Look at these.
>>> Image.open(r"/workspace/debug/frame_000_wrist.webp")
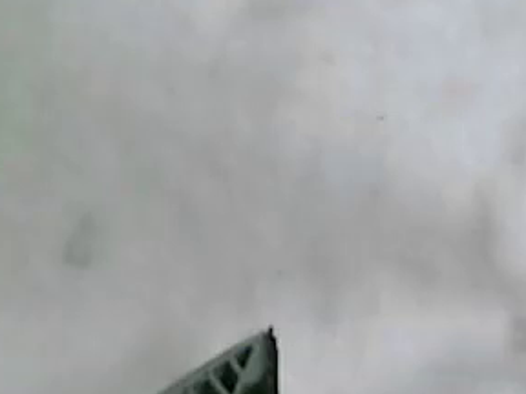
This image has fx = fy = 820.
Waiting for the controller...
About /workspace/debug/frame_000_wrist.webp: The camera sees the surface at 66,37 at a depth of 14.1 cm.
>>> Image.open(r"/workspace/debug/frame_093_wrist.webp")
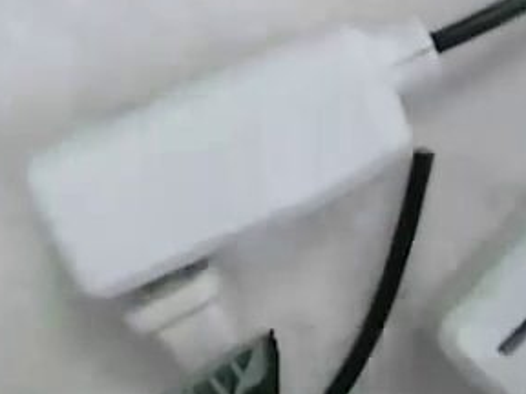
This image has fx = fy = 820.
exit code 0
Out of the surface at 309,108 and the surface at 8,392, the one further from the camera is the surface at 8,392.
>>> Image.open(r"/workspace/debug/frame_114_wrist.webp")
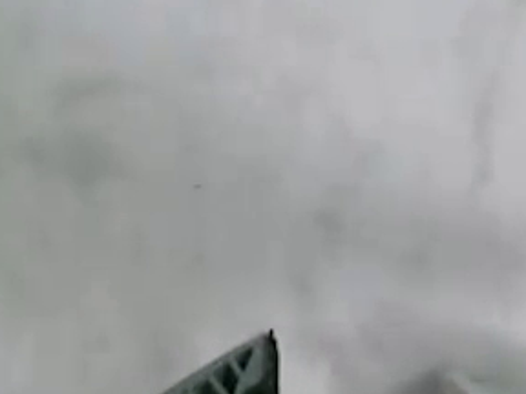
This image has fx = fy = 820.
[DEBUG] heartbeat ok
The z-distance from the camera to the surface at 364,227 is 14.3 cm.
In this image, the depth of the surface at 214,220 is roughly 14.6 cm.
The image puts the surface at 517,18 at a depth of 13.7 cm.
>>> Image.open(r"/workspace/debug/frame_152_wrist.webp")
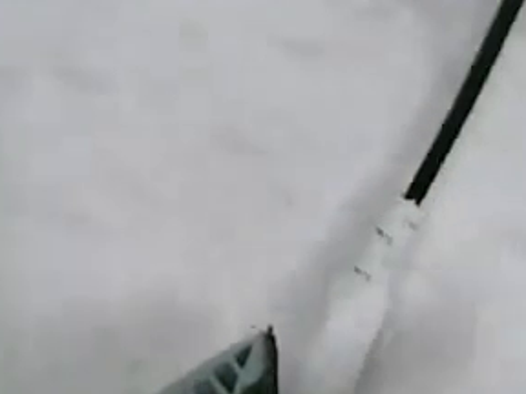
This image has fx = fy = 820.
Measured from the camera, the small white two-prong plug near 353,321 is 14.7 cm away.
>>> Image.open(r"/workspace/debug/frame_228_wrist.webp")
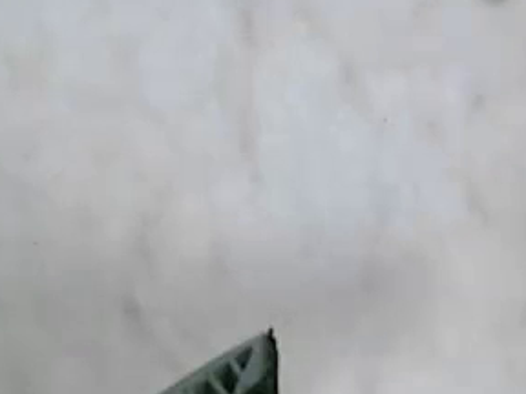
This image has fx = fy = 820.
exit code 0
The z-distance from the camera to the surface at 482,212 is 16.8 cm.
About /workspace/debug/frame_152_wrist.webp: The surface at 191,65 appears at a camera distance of 14.6 cm.
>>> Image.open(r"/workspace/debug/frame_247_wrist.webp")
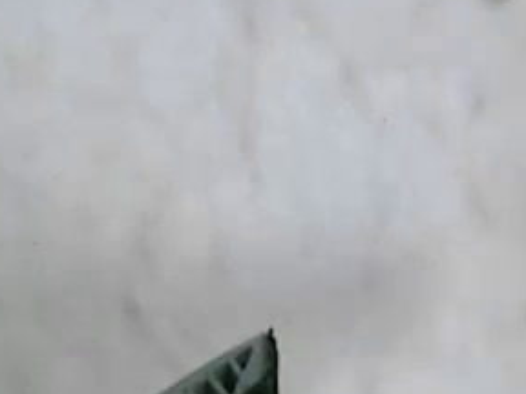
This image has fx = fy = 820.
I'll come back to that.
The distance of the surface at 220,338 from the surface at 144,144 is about 4.5 cm.
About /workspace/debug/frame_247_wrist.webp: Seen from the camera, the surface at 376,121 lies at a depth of 17.4 cm.
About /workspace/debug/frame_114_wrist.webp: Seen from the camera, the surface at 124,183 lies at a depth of 14.7 cm.
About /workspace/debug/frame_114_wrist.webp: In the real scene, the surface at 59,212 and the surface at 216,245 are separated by 2.8 cm, point to point.
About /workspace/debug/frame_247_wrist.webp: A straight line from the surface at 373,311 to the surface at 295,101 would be 4.8 cm long.
